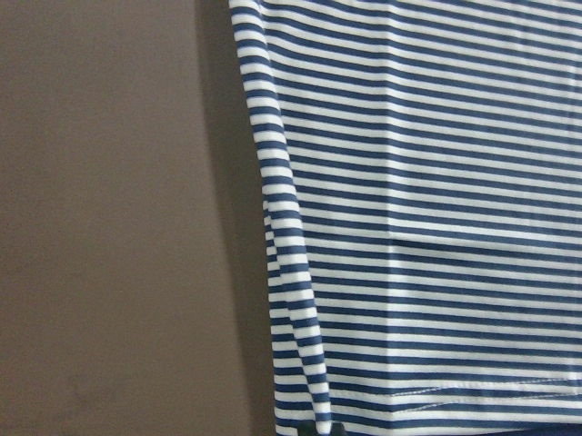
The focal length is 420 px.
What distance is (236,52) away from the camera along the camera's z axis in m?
0.179

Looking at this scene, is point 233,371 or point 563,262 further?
point 563,262

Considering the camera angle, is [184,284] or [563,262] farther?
[563,262]

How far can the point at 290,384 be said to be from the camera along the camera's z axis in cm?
17.2

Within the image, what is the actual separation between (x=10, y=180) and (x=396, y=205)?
0.158 meters

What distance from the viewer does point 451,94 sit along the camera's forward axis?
19.5 cm

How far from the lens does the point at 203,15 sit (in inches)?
6.99

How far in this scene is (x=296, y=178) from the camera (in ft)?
0.593

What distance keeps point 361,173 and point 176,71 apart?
0.089 metres

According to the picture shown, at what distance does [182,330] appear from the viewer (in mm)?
171

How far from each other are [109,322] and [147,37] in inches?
4.59

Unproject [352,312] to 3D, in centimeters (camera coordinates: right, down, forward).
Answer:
(2.6, 4.0, 18.2)

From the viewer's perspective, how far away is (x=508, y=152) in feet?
0.648

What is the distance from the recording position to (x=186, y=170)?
0.174 m

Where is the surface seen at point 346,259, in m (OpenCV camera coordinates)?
(0.024, 0.017, 0.183)

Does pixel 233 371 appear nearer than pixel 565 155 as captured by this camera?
Yes

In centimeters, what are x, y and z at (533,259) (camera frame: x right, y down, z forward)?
(11.3, 1.8, 19.7)

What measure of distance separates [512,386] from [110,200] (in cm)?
19.4

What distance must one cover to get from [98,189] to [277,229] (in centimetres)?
7.4

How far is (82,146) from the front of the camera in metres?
0.168

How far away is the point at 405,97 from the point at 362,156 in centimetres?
3.4
